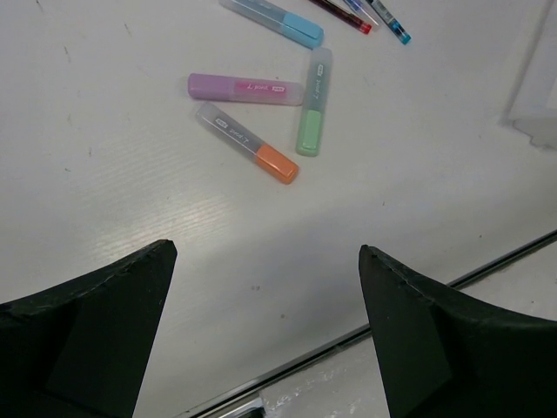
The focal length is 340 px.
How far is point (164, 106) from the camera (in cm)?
34.5
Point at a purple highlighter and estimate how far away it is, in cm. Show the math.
Position in the image: (204, 86)
Edge pixels: (188, 85), (303, 95)
Size in pixels = √((303 - 188)² + (95 - 85)²) = 115 px
Physical size ≈ 11.7 cm
Distance from the camera = focal length · physical size / size in pixels = 340 · 11.7 / 115 = 34.6 cm
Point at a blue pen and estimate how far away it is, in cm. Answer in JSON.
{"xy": [403, 35], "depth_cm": 38.5}
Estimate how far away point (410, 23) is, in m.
0.392
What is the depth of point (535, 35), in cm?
41.5
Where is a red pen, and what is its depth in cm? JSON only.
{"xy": [362, 28], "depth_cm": 38.0}
